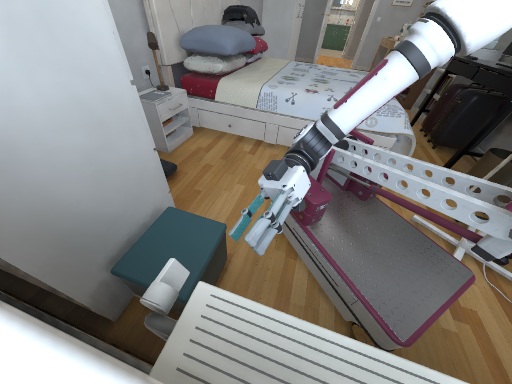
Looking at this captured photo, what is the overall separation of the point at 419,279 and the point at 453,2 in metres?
0.86

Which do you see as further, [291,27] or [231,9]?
[291,27]

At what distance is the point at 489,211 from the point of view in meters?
0.46

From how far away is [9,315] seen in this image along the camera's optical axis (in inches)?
3.85

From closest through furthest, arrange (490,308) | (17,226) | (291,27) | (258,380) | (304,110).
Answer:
(258,380) < (17,226) < (490,308) < (304,110) < (291,27)

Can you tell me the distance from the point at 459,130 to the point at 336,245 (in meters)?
2.21

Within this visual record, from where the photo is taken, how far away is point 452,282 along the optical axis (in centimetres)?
73.8

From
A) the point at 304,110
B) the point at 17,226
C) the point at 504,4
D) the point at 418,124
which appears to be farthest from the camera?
the point at 418,124

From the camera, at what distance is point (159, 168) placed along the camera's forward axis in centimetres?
76.9

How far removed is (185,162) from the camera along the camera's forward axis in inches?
61.77

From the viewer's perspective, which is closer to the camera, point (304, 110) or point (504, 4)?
point (504, 4)

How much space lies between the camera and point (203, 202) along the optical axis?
1.26m

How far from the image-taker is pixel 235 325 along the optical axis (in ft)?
0.70

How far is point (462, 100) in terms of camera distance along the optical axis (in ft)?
5.96

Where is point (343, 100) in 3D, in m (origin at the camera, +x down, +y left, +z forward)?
(-0.165, -0.157, 0.337)

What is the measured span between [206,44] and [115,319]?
192.4 centimetres

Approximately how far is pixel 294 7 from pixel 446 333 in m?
4.63

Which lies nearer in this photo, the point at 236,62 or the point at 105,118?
the point at 105,118

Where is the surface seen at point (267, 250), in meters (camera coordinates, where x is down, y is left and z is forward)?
(0.325, -0.064, 1.040)

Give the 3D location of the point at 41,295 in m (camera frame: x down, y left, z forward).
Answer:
(0.445, 0.921, 0.805)

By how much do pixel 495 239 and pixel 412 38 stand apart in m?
0.57

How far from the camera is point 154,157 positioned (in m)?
0.73

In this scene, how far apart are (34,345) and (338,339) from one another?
0.25 metres
